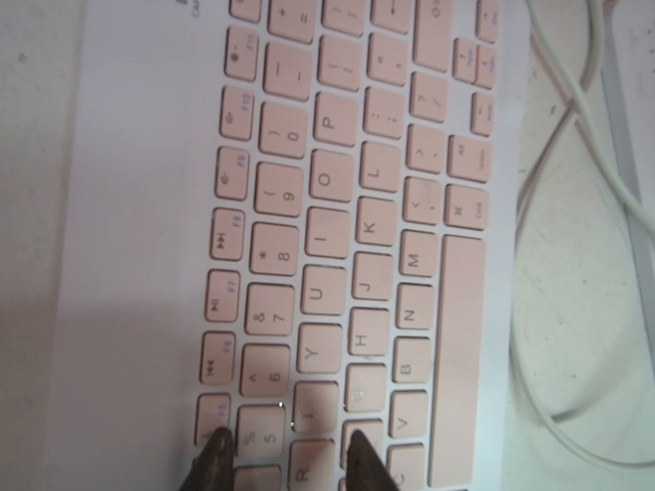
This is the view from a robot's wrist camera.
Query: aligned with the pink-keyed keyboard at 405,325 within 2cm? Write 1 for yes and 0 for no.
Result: 0
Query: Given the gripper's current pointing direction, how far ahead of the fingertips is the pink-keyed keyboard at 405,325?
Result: Approx. 2.4cm.
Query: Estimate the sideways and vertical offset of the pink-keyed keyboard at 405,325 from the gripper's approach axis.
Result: Right: 3.8cm, up: 2.2cm.
